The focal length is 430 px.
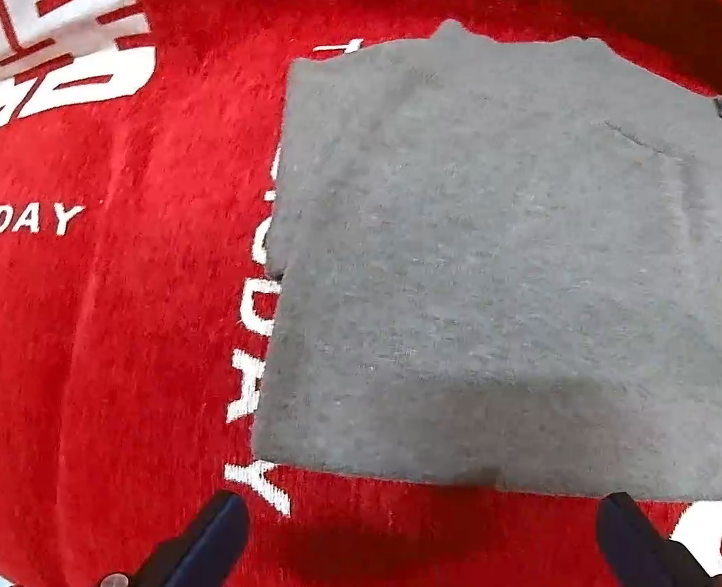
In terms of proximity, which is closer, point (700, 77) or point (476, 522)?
point (476, 522)

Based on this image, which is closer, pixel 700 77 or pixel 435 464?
pixel 435 464

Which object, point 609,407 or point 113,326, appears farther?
point 113,326

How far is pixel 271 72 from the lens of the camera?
29.3 centimetres

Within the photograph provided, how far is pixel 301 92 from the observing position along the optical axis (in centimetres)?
25.3

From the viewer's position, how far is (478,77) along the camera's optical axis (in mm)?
248

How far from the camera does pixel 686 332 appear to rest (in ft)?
0.56

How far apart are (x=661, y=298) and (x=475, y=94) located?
162 mm

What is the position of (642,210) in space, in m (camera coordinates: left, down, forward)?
(-0.154, -0.053, 0.199)

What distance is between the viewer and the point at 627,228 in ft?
0.64

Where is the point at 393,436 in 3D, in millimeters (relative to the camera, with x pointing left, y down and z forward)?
(-14, 63, 180)

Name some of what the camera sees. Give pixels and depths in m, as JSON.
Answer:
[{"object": "red blanket", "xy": [108, 329], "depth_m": 0.245}, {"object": "gray garment", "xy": [555, 274], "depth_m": 0.187}]

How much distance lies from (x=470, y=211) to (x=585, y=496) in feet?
0.49

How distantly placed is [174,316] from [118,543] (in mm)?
148

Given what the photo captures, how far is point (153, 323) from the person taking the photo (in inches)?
9.19

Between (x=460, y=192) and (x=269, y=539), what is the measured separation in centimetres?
20.0

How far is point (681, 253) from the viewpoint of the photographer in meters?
0.19

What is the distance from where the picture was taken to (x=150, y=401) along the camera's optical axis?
0.717 feet
